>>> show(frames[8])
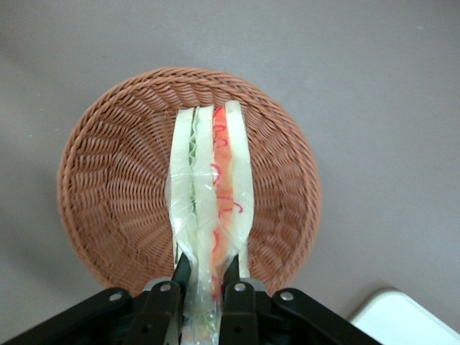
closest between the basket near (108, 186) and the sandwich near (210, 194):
the sandwich
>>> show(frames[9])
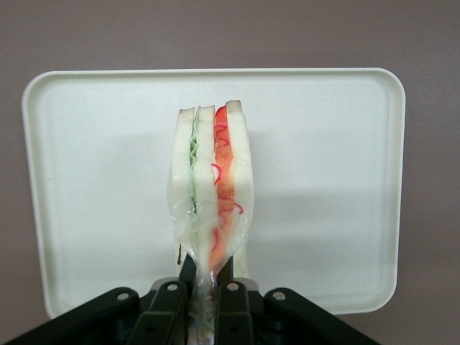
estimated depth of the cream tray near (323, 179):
12 inches
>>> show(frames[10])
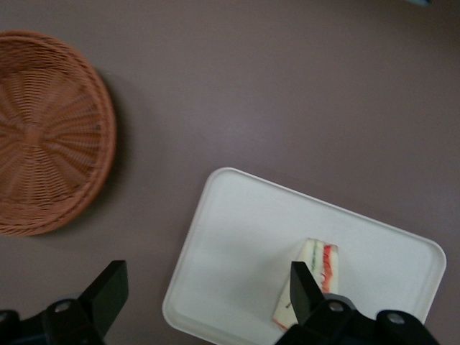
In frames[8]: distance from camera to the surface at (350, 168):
14 inches
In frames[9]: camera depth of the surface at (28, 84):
11 inches
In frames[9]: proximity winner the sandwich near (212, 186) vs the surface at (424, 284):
the sandwich near (212, 186)
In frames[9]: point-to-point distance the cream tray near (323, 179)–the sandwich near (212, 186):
8 inches
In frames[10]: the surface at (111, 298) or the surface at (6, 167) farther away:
the surface at (6, 167)
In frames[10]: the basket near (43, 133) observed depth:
17 inches
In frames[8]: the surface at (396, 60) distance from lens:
13 inches
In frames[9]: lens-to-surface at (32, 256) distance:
12 inches
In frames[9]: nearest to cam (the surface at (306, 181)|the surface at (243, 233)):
the surface at (243, 233)
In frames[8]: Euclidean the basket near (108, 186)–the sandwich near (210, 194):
10 inches
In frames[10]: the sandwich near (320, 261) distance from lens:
16 inches
